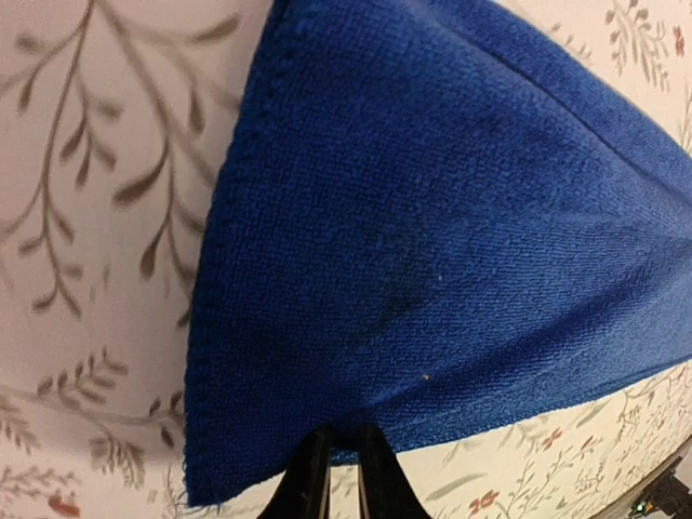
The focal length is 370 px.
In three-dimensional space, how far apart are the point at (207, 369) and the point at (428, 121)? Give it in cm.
7.0 centimeters

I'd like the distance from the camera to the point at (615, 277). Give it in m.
0.109 meters

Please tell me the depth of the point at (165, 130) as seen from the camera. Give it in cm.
6.2 centimeters

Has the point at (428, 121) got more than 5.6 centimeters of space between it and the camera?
Yes

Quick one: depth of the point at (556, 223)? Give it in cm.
8.9 centimeters

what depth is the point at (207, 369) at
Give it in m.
0.074 meters

